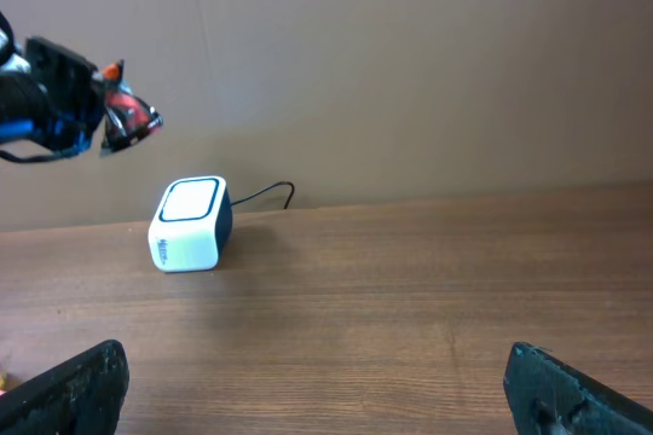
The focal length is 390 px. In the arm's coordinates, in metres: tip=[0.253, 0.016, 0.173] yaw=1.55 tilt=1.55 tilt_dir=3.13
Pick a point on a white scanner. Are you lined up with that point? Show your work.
White scanner: pixel (189, 226)
Where the gripper would land, going straight down: below the picture
Error right in the picture ≈ -0.180 m
Error up in the picture ≈ 0.364 m
Picture right, in the arm's axes = (cos(yaw), sin(yaw)) = (cos(1.55), sin(1.55)) = (0.021, 1.000)
Picture up, in the arm's axes = (-sin(yaw), cos(yaw)) = (-1.000, 0.021)
Move = error right × picture right + error up × picture up = -0.180 × (0.021, 1.000) + 0.364 × (-1.000, 0.021) = (-0.368, -0.172) m
Goal = tip + move = (0.253, 0.016) + (-0.368, -0.172) = (-0.115, -0.156) m
Length of the move = √((-0.368)² + (-0.172)²) = 0.406 m
Lined up (within 0.02 m)? 0.406 ≥ 0.02, so no
